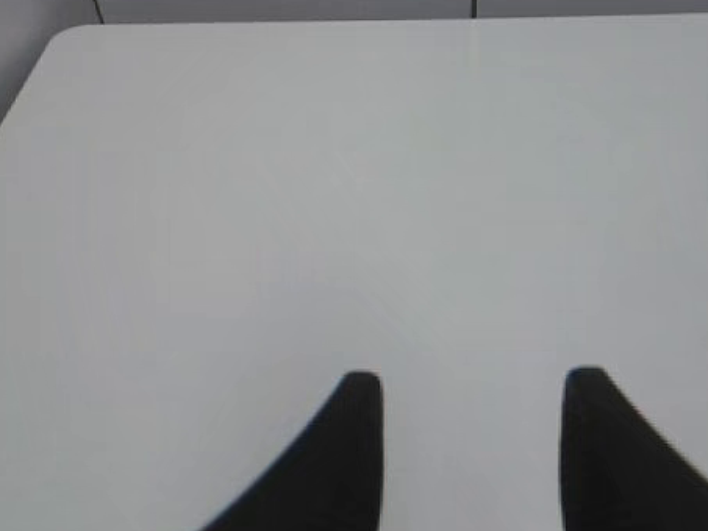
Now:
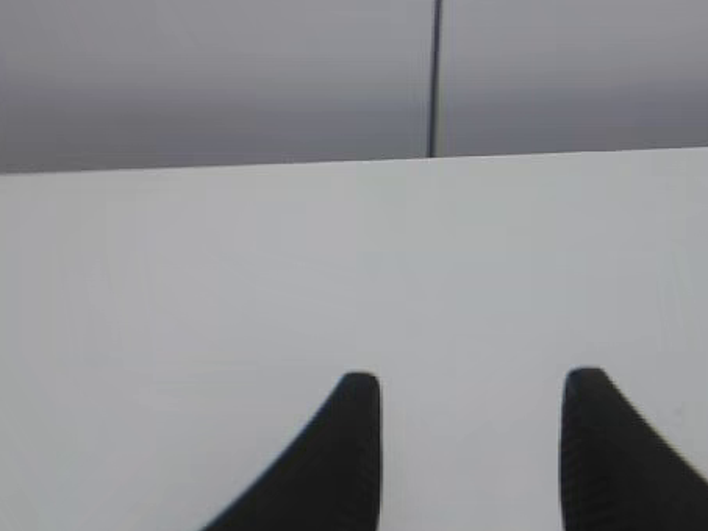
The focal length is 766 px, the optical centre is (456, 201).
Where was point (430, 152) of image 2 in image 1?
[471, 6]
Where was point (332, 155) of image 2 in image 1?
[388, 6]
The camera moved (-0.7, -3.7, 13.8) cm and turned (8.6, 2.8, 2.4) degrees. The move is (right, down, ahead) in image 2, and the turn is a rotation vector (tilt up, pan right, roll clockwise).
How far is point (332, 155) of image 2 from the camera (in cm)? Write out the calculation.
Match in image 1: (388, 6)
Lens distortion: small
Without the rotation = (388, 6) rotated by (-8.6, -2.8, -2.4) degrees = (347, 128)
Disparity in y = 128 - 155 = -27 px
Pixels from centre = 128 - 201 = -73 px
Depth = (focal length × move down - pixels from centre × move ahead) / disparity = (766 × (-3.7) - (-73) × 13.8) / (-27) = (-2834.2 - (-1007.4)) / (-27) = -1826.8 / (-27) = 67.7 cm
